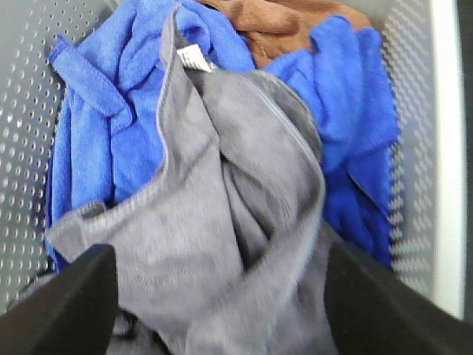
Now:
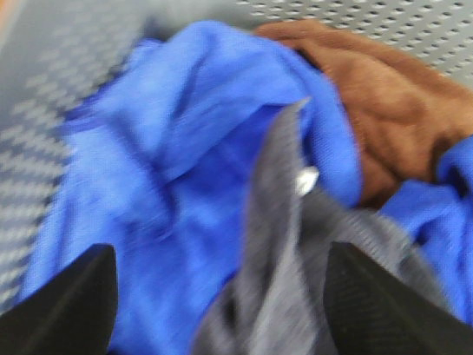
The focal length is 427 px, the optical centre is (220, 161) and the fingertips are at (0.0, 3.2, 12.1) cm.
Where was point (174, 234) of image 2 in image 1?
[136, 120]
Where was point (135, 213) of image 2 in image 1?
[107, 108]
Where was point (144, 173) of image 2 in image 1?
[103, 79]
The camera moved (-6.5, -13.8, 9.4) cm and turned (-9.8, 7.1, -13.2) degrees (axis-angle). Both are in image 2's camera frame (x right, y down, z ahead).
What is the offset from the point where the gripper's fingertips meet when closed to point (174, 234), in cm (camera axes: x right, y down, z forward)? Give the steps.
Same point in image 1: (136, 120)
Lens distortion: small
Corrected for the turn = (136, 120) rotated by (9.8, -7.1, 13.2) degrees = (97, 16)
Parallax in y = 16 − 234 = -218 px
Pixels from centre = 16 − 161 = -145 px
Depth = (focal length × move down − pixels from centre × move ahead) ÷ parallax = (427 × (-13.8) − (-145) × 9.4) ÷ (-218) = (-5892.6 − (-1363)) ÷ (-218) = -4529.6 ÷ (-218) = 20.8 cm
Right of the camera = (x − centre x) × depth ÷ focal length = (174 − 220) × 20.8 ÷ 427 = -2.2 cm
Down from the camera = (y − centre y) × depth ÷ focal length = (234 − 161) × 20.8 ÷ 427 = 3.6 cm
From the fingertips = (right, down, depth) − fingertips = (-2.2, 3.6, 20.8) − (0.0, 3.2, 12.1) = (-2.2, 0.4, 8.7) cm
Between the fingers? no
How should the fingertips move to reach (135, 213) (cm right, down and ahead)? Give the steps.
Same point in image 1: (107, 108)
Lens distortion: small
Corrected for the turn = (107, 108) rotated by (9.8, -7.1, 13.2) degrees = (68, -5)
Parallax in y = -5 − 213 = -218 px
Pixels from centre = -5 − 161 = -166 px
Depth = (focal length × move down − pixels from centre × move ahead) ÷ parallax = (427 × (-13.8) − (-166) × 9.4) ÷ (-218) = (-5892.6 − (-1560.4)) ÷ (-218) = -4332.2 ÷ (-218) = 19.9 cm
Right of the camera = (x − centre x) × depth ÷ focal length = (135 − 220) × 19.9 ÷ 427 = -4.0 cm
Down from the camera = (y − centre y) × depth ÷ focal length = (213 − 161) × 19.9 ÷ 427 = 2.4 cm
From the fingertips = (right, down, depth) − fingertips = (-4.0, 2.4, 19.9) − (0.0, 3.2, 12.1) = (-4.0, -0.8, 7.8) cm
Between the fingers? no
